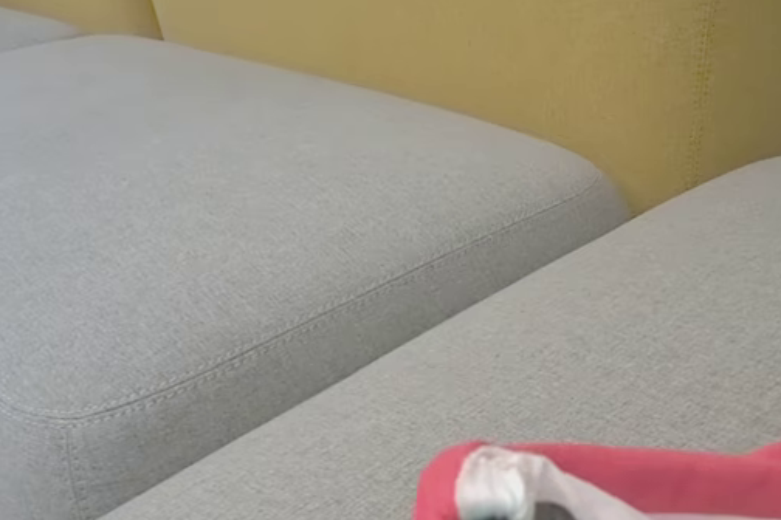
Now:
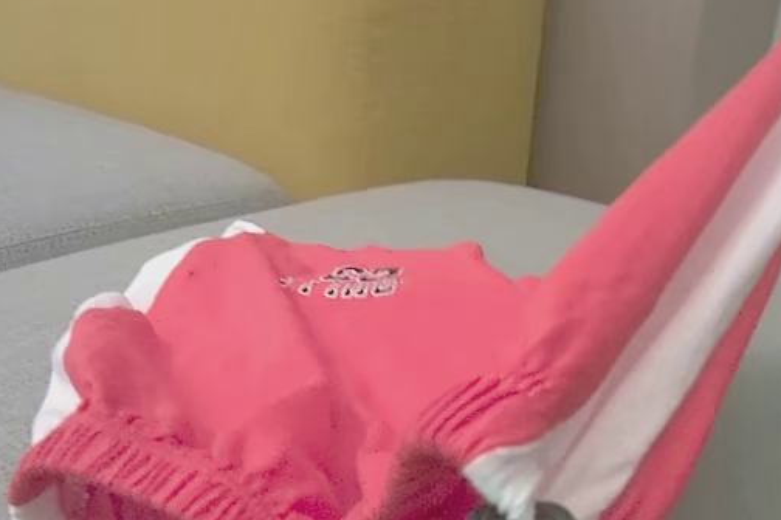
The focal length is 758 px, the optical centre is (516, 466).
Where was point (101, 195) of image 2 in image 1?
[457, 211]
